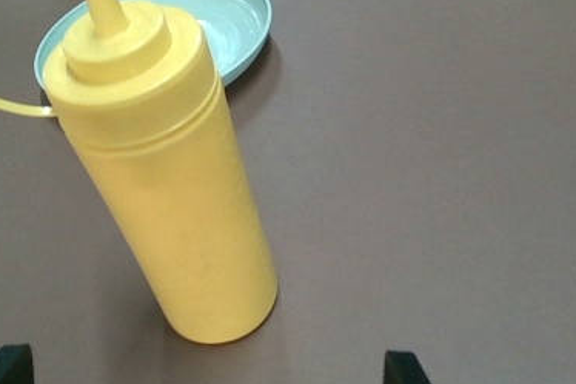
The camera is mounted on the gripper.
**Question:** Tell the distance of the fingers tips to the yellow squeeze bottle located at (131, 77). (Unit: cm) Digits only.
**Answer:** 9.3

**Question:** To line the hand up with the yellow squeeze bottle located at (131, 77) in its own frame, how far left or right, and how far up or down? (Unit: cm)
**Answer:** 2.9 left; 7.8 up

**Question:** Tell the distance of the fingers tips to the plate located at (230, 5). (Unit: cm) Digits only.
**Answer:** 40.5

